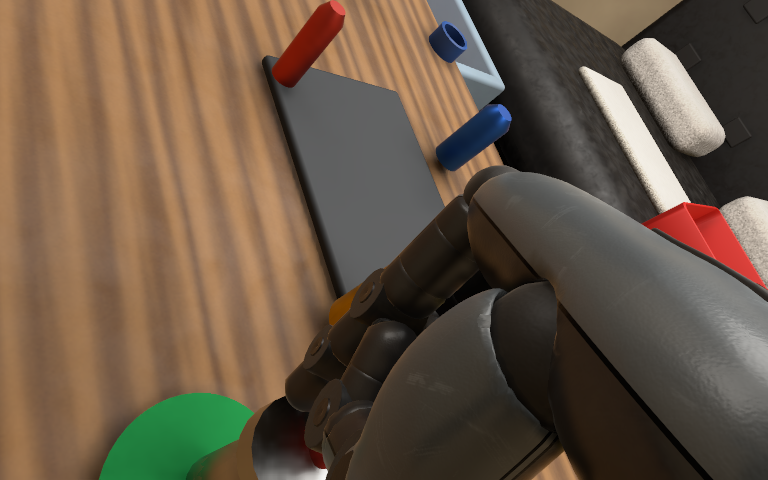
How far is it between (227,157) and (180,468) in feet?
0.599

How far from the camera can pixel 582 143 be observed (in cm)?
169.2

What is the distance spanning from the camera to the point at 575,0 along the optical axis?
141.89 inches

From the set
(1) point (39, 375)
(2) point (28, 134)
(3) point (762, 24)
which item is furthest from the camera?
(3) point (762, 24)

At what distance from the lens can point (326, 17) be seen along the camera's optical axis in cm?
34.1

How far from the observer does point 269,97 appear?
381 millimetres

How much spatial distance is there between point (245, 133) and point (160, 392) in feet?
0.579

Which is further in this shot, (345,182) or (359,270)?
(345,182)

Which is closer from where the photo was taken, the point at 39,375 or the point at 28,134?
the point at 39,375

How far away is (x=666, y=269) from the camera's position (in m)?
0.075

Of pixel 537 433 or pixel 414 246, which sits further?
pixel 414 246

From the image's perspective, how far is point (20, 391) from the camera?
20.6cm

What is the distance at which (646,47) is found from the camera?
2396mm

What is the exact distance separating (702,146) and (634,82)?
41.2cm

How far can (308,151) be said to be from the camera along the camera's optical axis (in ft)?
1.198

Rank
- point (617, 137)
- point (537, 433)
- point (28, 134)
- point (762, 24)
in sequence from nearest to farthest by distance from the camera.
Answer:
1. point (537, 433)
2. point (28, 134)
3. point (617, 137)
4. point (762, 24)

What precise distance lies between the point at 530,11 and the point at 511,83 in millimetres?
344

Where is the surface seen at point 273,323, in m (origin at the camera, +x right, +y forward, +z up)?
(-0.061, 0.294, -0.046)

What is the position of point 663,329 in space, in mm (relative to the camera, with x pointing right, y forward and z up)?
(35, 66, -11)

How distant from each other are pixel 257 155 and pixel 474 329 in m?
0.285

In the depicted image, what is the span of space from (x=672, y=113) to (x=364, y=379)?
8.476ft

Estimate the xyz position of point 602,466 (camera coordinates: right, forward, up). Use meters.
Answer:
(0.027, 0.065, -0.028)

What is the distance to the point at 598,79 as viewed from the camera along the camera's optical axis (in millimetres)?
1973
